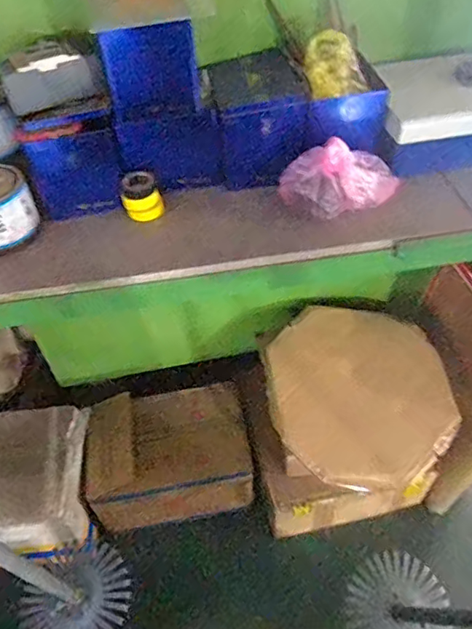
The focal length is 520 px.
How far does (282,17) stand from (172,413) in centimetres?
98.1

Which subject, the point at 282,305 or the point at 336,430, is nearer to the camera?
the point at 336,430

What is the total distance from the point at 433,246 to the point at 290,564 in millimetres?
695

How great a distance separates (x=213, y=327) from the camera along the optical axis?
4.421ft

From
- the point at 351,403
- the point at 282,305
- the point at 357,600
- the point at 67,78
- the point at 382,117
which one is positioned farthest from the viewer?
the point at 282,305

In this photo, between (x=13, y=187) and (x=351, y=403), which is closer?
(x=13, y=187)

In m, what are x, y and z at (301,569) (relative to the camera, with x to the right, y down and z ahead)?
(0.130, 0.511, 1.083)

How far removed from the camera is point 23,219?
75.5cm

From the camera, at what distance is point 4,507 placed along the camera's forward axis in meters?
1.204

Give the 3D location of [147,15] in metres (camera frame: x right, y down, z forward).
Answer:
(-0.116, -0.393, 0.661)

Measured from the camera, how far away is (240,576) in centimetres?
108.4

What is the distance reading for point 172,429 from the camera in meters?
1.402

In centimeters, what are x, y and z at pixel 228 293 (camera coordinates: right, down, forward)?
(-2.0, -5.6, 133.1)

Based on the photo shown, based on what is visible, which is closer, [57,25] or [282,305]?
[57,25]

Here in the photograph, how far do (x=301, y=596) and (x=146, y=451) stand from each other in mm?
529

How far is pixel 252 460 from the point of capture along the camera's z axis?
1355mm

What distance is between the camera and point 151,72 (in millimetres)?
684

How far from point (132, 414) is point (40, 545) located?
36.5cm

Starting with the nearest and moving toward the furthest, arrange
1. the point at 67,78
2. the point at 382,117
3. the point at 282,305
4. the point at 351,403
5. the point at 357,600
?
the point at 67,78, the point at 382,117, the point at 357,600, the point at 351,403, the point at 282,305

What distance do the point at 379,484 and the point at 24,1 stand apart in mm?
1084

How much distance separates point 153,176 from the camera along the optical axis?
78.7 centimetres

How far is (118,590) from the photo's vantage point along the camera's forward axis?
41.12 inches

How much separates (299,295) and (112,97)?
2.549 ft
